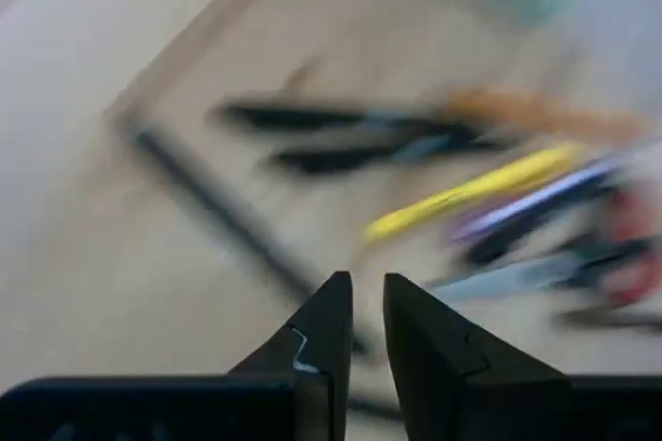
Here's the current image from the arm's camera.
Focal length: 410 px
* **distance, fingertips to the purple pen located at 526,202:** 0.157 m.
